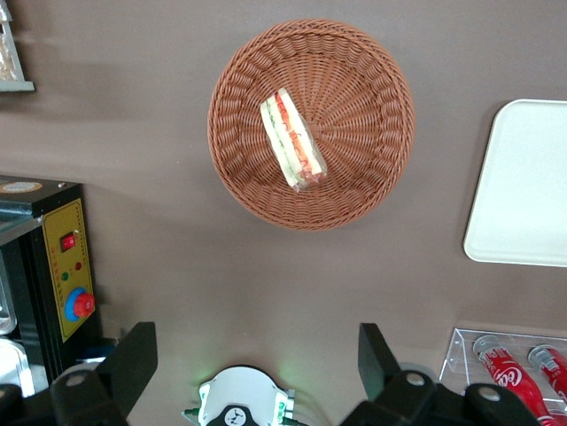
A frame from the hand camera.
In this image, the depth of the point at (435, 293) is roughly 63 cm.
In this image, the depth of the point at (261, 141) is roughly 54 cm.
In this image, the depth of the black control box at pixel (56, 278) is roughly 54 cm.
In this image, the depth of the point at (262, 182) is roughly 56 cm.
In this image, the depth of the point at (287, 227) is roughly 54 cm.
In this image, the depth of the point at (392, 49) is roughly 49 cm.
